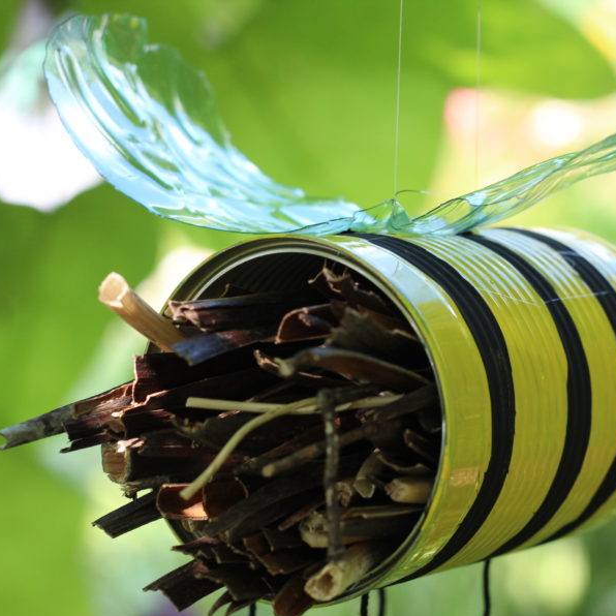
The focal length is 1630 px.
> Say the depth of the tin can @ (506, 377). Report lengths in inches. A rough figure will do. Number only.
13
> How far away from the viewer does the dried twig @ (137, 312) sit (inches)? A rough figure will do. Number only.
13
> I'm about to grab the can rim @ (395, 299). How wide is it (inches)? A rough figure will do. Number only.
3
